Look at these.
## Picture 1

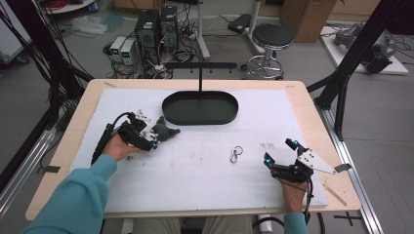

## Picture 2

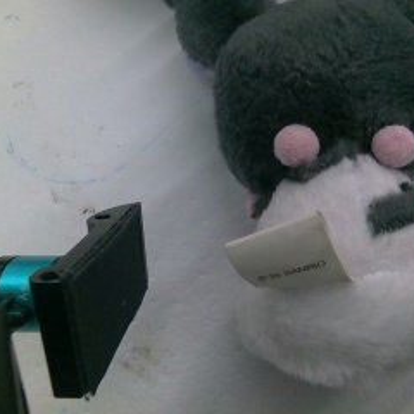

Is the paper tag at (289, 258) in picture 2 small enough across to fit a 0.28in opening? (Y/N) N
